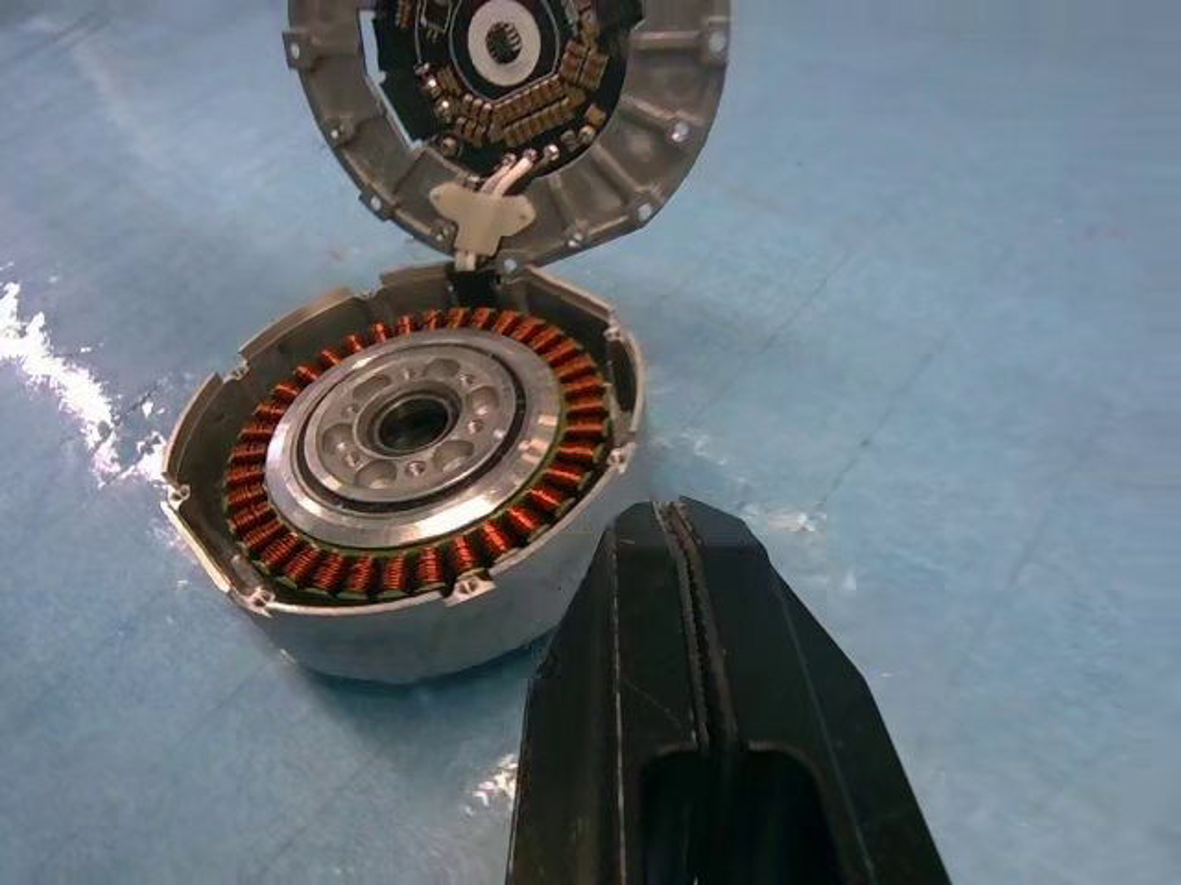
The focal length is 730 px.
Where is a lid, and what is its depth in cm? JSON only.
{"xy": [510, 111], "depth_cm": 16.4}
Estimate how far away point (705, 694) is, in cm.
6.5
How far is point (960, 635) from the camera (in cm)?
13.8
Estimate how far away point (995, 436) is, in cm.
16.7
